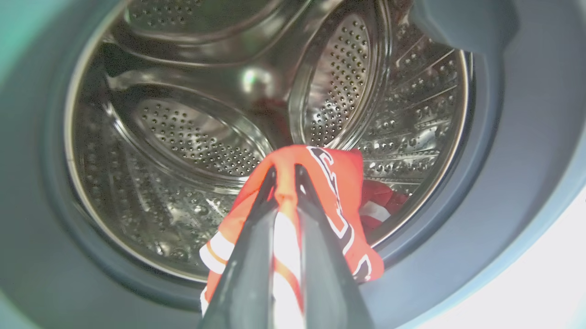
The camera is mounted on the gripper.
Question: Give me the range from the camera to the spot at [389, 204].
A) 35.5 cm
B) 58.0 cm
Answer: A)

Question: the depth at the spot at [503, 247]?
A) 37.3 cm
B) 18.3 cm
Answer: B)

Question: Give me the range from the camera to the spot at [517, 236].
A) 27.4 cm
B) 17.5 cm
Answer: B)

Question: Estimate how far from the lens the spot at [486, 126] is.
A) 35.3 cm
B) 11.1 cm
C) 62.8 cm
D) 19.8 cm
Answer: D)

Question: How far does the spot at [432, 188] lie from the point of view of this shot?
A) 29.2 cm
B) 78.2 cm
C) 47.8 cm
D) 17.8 cm
Answer: A)

Question: how far the spot at [432, 188] from the spot at [503, 247]
A) 11.4 cm
B) 23.1 cm
C) 2.8 cm
D) 5.7 cm
Answer: A)

Question: The spot at [486, 126] is how far from the spot at [399, 286]?
A) 9.4 cm
B) 4.8 cm
C) 18.3 cm
D) 2.5 cm
Answer: C)

Question: Need to know if the spot at [399, 286] is further from the camera than the spot at [518, 224].
A) No
B) Yes
Answer: B)

